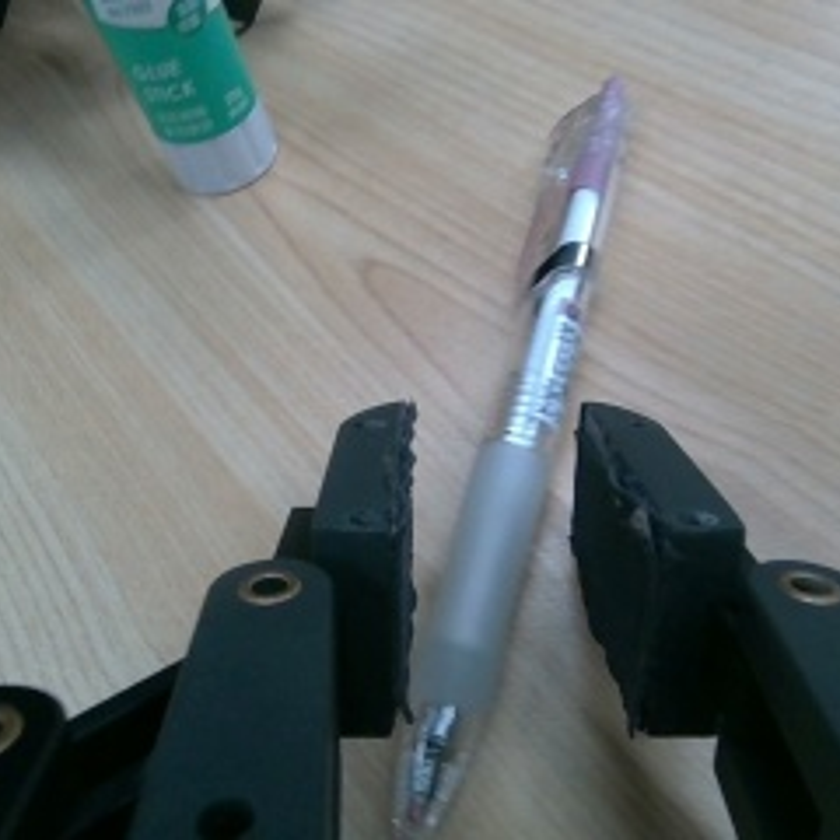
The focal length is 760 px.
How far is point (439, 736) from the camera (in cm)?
9.9
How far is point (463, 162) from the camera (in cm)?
16.8
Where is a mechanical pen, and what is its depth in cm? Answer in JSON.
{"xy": [467, 628], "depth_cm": 10.4}
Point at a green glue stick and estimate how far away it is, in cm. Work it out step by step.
Position in the image: (169, 36)
Edges: (142, 105), (238, 54)
Size in the image = √((238 − 142)² + (105 − 54)²) = 109 px
Actual size ≈ 2.3 cm
Distance = focal length × actual size ÷ size in the image = 760 × 2.3 ÷ 109 = 16.0 cm
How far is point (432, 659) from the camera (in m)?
0.10
